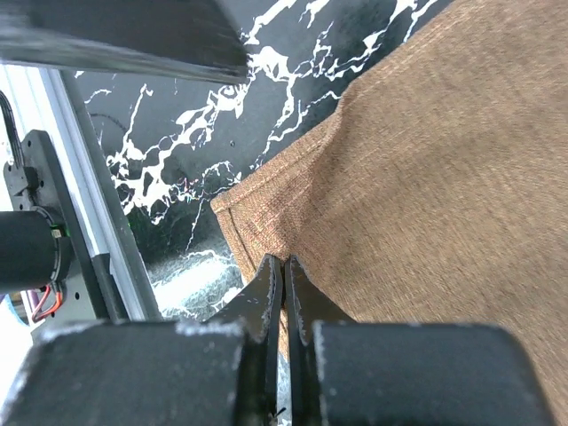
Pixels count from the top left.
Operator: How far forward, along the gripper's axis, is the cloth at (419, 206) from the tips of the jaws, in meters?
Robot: 0.021 m.
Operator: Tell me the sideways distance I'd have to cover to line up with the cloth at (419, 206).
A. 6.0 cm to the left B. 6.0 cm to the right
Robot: B
